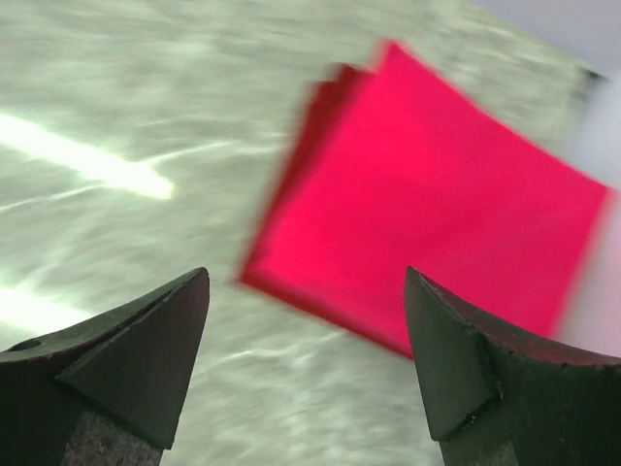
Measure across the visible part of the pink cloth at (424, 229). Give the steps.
Real span ≈ 25.0 cm
Edges: (311, 157), (560, 317)
Apparent span = √((560 - 311)² + (317 - 157)²) = 296 px
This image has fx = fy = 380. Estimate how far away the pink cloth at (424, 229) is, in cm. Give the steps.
Depth = focal length × real span / apparent span = 380 × 25.0 / 296 = 32.1 cm
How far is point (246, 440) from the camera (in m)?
0.330
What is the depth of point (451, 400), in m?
0.095
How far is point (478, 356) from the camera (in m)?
0.079
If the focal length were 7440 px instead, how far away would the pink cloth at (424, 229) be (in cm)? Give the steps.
Depth = focal length × real span / apparent span = 7440 × 25.0 / 296 = 628.4 cm
